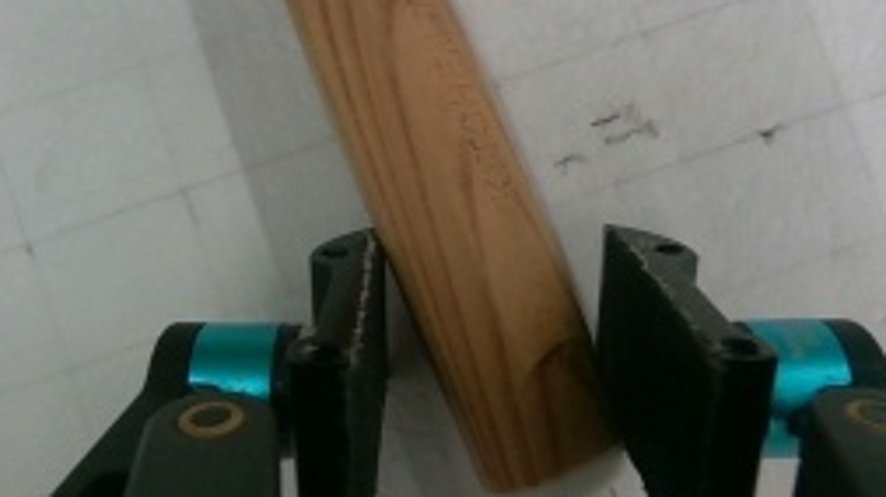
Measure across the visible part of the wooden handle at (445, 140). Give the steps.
Real span ≈ 1.9 cm
Opposite edges: (359, 176), (498, 118)
Apparent span = √((498 - 359)² + (176 - 118)²) = 151 px
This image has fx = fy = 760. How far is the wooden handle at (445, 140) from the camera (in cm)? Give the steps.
Depth = focal length × real span / apparent span = 760 × 1.9 / 151 = 9.6 cm
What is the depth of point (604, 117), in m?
0.11
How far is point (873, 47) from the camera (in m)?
0.11
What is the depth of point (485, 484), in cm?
9.3
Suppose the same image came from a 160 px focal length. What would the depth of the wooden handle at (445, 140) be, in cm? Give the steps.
Depth = focal length × real span / apparent span = 160 × 1.9 / 151 = 2.0 cm
